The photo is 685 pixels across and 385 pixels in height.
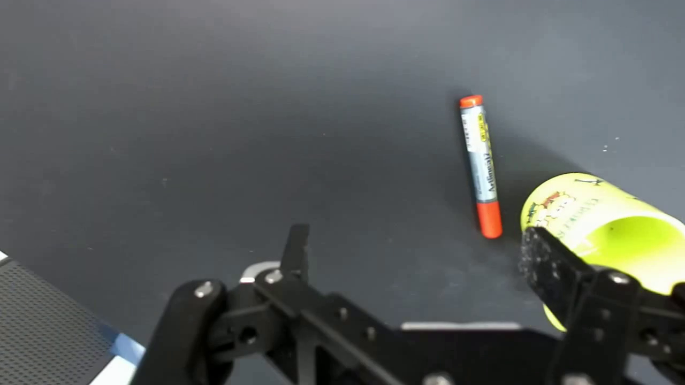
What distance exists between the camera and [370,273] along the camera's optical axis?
0.40 metres

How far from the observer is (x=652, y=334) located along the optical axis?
0.373 feet

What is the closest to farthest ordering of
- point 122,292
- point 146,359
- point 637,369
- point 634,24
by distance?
1. point 146,359
2. point 634,24
3. point 637,369
4. point 122,292

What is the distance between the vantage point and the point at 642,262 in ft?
1.00

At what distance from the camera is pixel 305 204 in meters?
0.39

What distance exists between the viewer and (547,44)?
1.042 ft

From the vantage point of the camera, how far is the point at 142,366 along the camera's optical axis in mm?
81

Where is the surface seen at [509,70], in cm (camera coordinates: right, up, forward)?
(13.7, 10.3, 32.7)

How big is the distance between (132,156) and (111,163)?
0.03 meters

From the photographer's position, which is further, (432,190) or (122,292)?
(122,292)

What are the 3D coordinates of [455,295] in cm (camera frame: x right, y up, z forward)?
(11.2, -10.3, 39.9)

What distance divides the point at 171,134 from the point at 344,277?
224mm

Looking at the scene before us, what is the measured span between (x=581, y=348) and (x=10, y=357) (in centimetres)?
95.5

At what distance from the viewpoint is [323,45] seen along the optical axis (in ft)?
1.11

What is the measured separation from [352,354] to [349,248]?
12.52 inches

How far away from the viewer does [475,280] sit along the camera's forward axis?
39.1 centimetres

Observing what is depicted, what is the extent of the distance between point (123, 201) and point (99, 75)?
5.00 inches

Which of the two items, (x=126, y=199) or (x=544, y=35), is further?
(x=126, y=199)

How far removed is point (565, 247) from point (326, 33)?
10.60 inches

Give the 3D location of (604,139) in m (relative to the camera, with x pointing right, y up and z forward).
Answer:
(0.221, 0.047, 0.335)

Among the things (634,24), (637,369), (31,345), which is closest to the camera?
(634,24)

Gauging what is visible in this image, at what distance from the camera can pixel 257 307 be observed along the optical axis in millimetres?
112

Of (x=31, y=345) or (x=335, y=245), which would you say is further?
(x=31, y=345)
